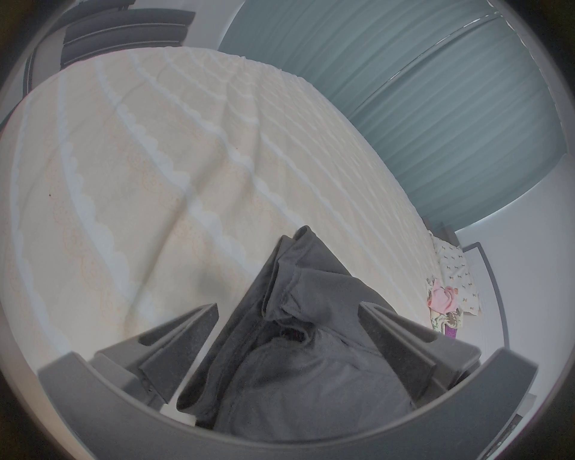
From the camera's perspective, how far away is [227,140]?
167 millimetres

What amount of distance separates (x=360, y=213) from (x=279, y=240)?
222mm

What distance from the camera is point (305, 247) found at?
0.537 ft

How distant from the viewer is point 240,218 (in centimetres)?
14.0

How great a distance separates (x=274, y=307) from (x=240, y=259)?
0.160ft

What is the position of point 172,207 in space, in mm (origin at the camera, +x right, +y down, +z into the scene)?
(-91, -18, 106)

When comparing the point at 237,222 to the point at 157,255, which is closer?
the point at 157,255

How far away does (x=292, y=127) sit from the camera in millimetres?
294

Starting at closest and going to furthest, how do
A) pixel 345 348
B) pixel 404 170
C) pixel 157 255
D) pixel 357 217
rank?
pixel 157 255 → pixel 345 348 → pixel 357 217 → pixel 404 170

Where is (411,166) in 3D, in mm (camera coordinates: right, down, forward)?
(1172, -602, 1155)

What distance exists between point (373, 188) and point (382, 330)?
1.576ft

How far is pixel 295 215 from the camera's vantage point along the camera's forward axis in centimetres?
18.6

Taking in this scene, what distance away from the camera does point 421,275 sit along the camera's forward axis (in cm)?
43.8

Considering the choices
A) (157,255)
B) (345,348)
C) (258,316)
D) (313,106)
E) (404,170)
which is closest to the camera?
(157,255)

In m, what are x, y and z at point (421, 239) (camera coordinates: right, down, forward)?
(0.761, 0.053, 0.702)

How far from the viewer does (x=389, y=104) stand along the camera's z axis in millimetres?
927

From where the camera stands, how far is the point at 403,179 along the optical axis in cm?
126.7

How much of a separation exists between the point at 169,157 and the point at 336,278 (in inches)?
8.21

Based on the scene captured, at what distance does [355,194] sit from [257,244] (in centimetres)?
27.5

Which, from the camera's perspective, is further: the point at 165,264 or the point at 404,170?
the point at 404,170

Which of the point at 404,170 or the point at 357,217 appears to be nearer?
the point at 357,217

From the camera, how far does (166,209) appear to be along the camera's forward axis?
0.335ft

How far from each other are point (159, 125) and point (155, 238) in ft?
0.431
